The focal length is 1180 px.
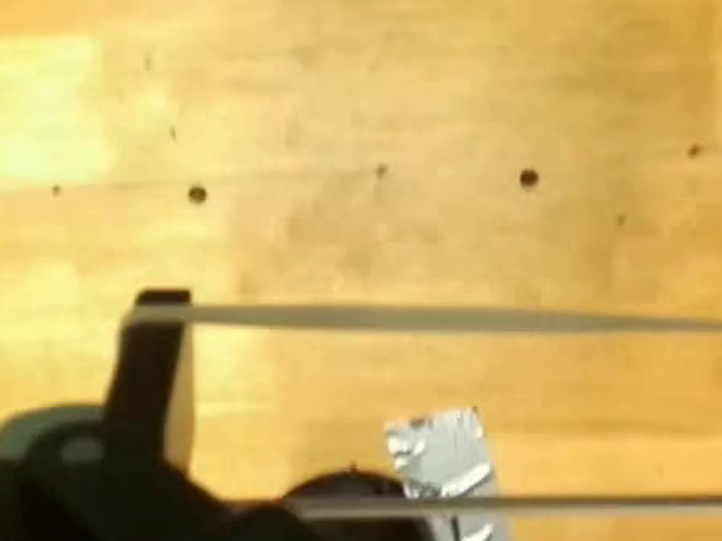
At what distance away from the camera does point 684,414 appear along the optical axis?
62.0 cm

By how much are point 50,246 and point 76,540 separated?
1.617ft

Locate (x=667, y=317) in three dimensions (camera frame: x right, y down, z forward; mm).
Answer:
(149, 22, 595)

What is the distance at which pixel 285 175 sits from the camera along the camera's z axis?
22.16 inches

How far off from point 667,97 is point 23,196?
0.31 meters

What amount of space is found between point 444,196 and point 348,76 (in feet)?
0.25

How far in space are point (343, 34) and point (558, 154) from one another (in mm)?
116

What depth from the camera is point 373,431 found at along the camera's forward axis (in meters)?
0.62

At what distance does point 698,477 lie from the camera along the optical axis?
635mm

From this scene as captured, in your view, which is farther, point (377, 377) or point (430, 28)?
point (377, 377)

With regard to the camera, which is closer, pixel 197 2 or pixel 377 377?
pixel 197 2

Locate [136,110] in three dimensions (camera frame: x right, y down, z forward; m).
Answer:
(-0.106, -0.075, 0.547)

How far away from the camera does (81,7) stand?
0.53 meters

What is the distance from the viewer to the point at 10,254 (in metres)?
0.58

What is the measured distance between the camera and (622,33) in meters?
0.53

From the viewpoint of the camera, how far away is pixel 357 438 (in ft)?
2.06

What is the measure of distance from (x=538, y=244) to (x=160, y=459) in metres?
0.48

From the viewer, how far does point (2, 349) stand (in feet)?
1.98

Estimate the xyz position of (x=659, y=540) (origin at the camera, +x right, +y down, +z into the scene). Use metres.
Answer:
(0.156, 0.141, 0.650)
